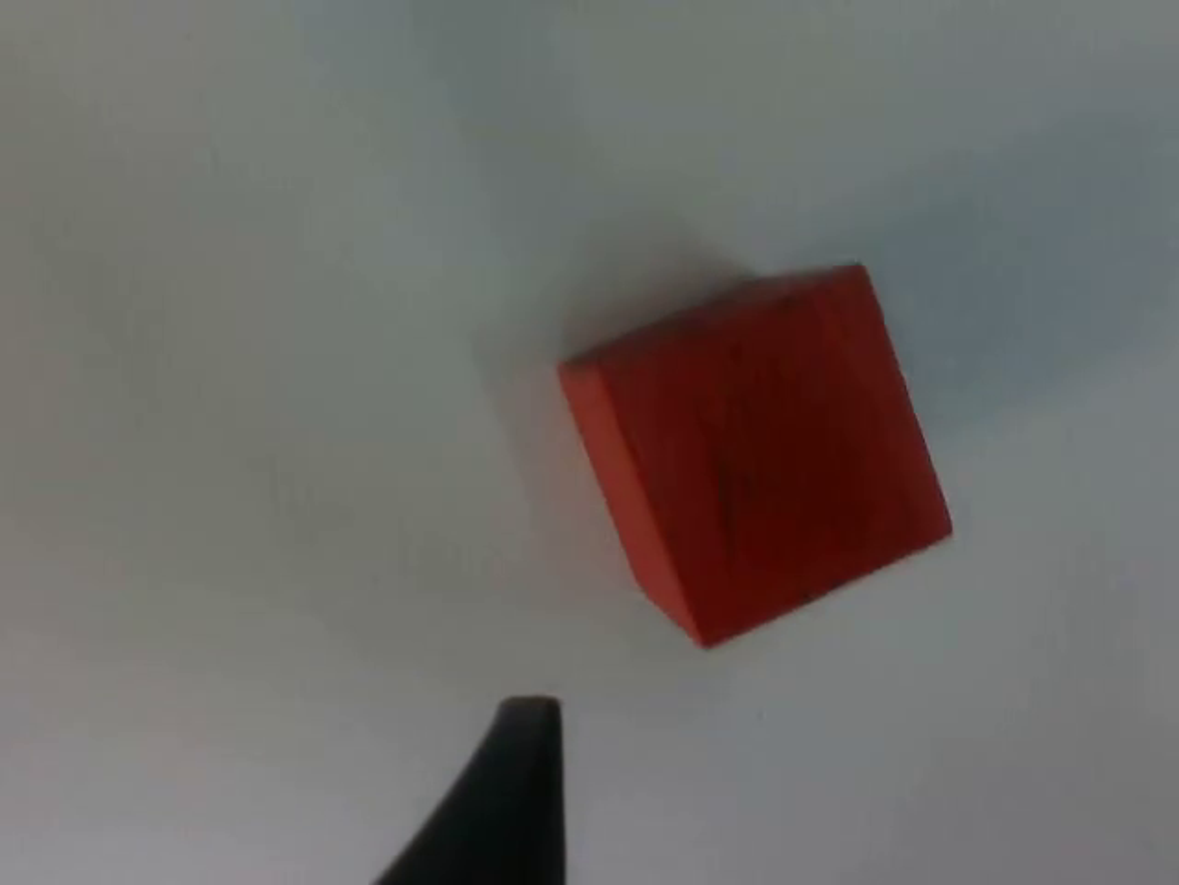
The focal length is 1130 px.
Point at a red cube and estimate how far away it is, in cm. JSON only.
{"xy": [750, 432], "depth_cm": 17.7}
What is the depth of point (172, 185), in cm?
20.3
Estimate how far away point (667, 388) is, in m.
0.175
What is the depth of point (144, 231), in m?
0.203
